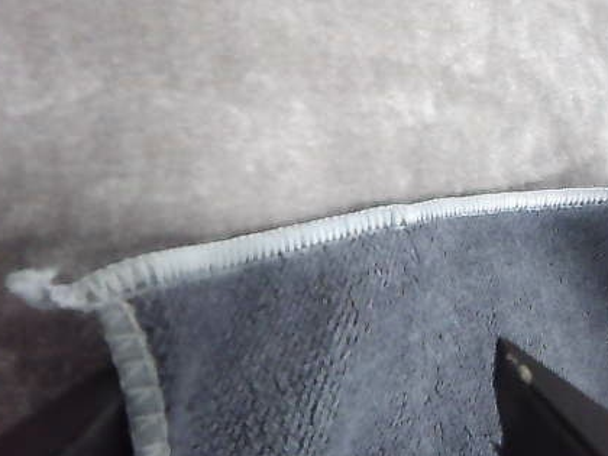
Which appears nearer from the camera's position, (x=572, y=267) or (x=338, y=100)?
(x=338, y=100)

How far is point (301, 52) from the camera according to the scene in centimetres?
16.8

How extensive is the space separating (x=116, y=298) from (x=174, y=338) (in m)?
0.01

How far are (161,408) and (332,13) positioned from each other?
4.39 inches

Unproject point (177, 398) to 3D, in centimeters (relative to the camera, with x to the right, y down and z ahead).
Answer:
(-2.5, 3.3, 13.0)

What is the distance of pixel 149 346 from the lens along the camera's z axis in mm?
126

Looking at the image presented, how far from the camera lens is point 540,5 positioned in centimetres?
26.0

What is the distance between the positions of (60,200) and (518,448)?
91 millimetres

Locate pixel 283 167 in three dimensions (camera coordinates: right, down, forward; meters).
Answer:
(-0.005, -0.015, 0.159)

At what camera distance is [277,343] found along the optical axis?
149 mm

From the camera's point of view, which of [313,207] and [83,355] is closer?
[83,355]

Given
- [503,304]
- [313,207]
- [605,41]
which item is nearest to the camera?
[313,207]

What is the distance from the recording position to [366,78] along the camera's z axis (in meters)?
0.18

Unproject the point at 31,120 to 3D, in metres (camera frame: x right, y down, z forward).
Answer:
(-0.049, -0.019, 0.121)

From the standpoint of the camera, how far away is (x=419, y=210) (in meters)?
0.19

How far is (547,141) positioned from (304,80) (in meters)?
0.13

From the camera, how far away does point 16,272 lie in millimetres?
116

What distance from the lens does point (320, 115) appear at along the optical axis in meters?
0.17

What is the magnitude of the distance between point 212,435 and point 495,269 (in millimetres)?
117

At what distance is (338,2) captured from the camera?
0.18m

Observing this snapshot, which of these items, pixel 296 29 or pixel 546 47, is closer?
pixel 296 29

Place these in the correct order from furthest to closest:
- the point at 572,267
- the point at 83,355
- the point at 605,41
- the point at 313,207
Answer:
the point at 605,41
the point at 572,267
the point at 313,207
the point at 83,355
